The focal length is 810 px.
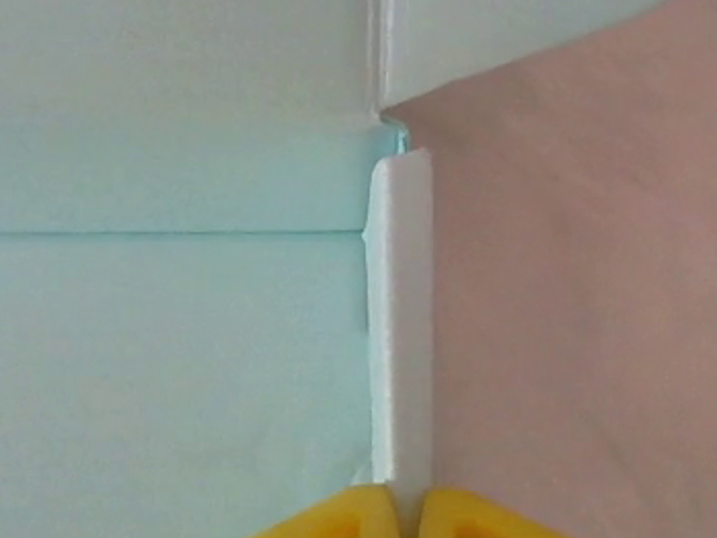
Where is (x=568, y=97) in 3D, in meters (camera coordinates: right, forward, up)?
(0.039, 0.147, 0.032)

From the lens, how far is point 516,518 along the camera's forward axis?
0.083 m

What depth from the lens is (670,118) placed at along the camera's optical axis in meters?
0.147

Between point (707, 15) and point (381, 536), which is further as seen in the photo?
point (707, 15)

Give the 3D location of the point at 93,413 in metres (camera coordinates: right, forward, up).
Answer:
(-0.043, 0.136, -0.024)

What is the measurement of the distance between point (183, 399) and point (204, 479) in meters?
0.013

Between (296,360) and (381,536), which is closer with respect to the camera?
(381,536)

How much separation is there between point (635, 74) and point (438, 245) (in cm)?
5.0

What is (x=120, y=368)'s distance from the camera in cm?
13.7

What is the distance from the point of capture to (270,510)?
13.3 centimetres

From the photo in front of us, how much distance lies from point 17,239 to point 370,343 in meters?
0.063

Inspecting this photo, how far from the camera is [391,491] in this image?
0.303 ft

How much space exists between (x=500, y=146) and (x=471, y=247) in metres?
0.019

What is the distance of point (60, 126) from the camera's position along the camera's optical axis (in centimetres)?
13.6

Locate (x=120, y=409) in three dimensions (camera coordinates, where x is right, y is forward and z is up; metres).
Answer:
(-0.039, 0.136, -0.023)

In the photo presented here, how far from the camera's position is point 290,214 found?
140 mm

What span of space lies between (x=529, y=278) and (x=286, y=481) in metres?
0.054

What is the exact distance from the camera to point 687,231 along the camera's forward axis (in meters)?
0.143

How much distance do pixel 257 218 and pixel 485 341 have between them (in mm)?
45

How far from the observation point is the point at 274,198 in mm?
138
